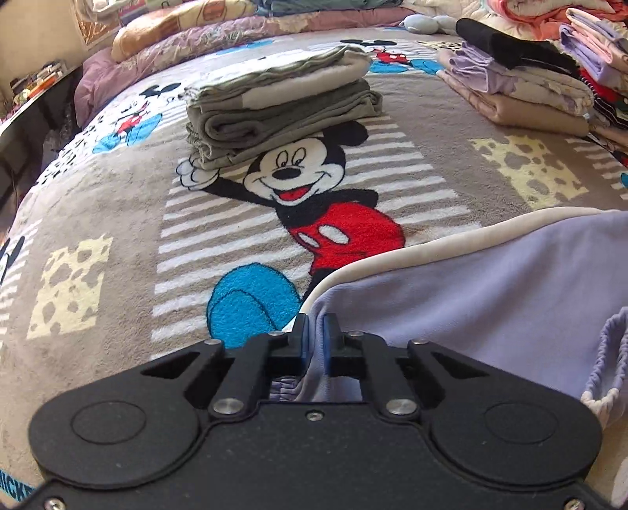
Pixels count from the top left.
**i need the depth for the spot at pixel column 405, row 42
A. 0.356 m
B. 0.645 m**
B

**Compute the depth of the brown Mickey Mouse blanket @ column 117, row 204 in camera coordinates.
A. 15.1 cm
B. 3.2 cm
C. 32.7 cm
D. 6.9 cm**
C

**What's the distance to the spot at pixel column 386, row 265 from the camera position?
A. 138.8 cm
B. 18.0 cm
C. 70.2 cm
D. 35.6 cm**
B

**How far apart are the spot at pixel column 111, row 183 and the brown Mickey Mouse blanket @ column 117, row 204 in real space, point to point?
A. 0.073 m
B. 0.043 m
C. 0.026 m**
A

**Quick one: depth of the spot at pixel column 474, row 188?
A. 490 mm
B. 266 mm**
B

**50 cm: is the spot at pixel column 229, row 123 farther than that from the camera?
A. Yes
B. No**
B

